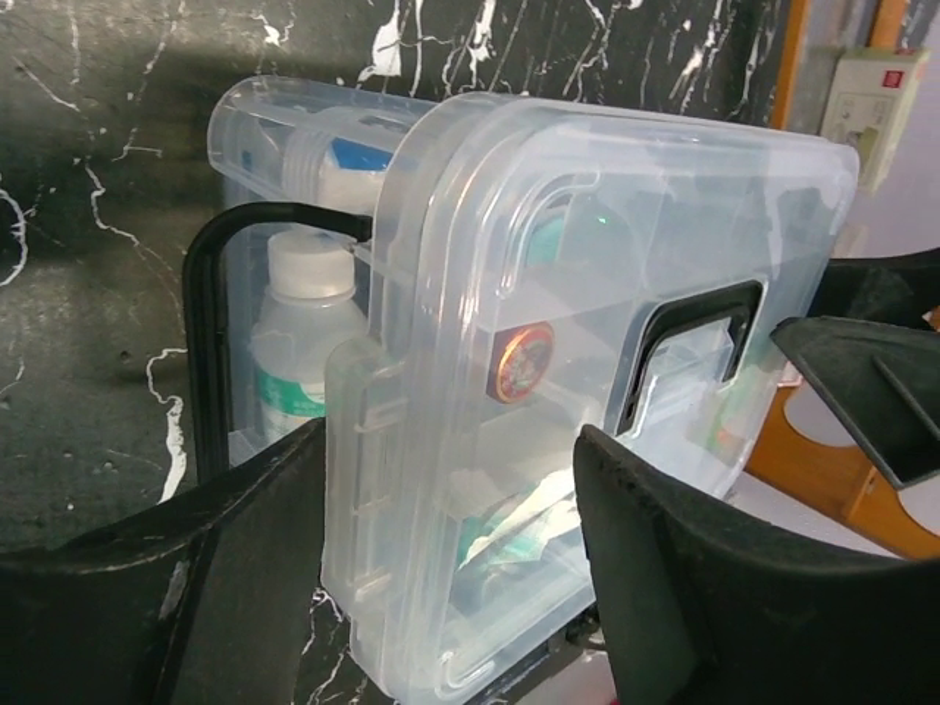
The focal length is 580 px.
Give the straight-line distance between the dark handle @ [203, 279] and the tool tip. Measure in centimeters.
roughly 7.0 centimeters
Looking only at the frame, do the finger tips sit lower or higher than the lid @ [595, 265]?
lower
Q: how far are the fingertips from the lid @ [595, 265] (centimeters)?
roughly 5.5 centimeters
